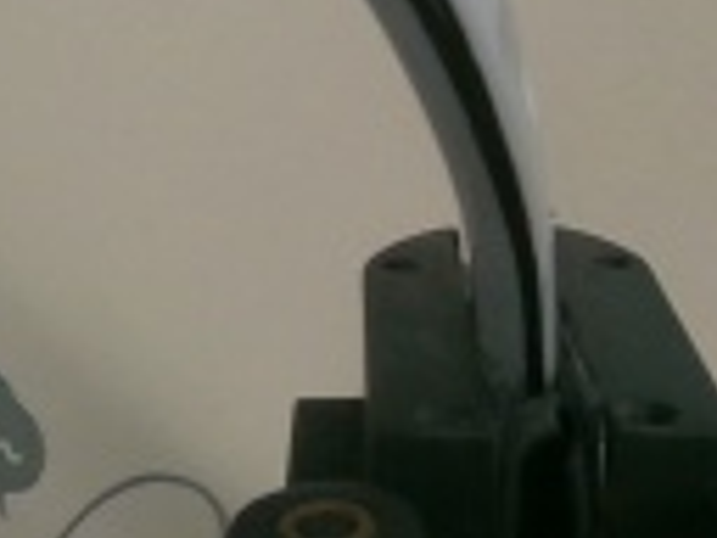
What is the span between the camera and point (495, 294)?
88mm

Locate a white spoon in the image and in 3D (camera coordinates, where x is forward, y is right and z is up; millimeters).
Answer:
(439, 42), at (77, 5, 14)

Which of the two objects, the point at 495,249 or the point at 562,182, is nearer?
the point at 495,249

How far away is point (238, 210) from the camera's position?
8.84 inches

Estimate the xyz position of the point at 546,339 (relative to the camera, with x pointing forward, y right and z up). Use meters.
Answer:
(0.090, 0.014, -0.005)

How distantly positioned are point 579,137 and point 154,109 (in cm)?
8.0

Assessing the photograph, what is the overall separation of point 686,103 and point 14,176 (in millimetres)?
126

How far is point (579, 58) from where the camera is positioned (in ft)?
0.742

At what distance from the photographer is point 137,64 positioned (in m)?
0.235

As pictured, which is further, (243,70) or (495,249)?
(243,70)

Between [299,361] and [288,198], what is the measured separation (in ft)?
0.100

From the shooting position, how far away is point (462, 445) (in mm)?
80

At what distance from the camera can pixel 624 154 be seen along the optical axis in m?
0.220

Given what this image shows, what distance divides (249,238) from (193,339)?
0.021m

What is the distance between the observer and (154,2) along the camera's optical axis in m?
0.239

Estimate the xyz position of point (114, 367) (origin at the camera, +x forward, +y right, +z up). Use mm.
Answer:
(218, -43, -17)

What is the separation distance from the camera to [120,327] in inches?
8.66
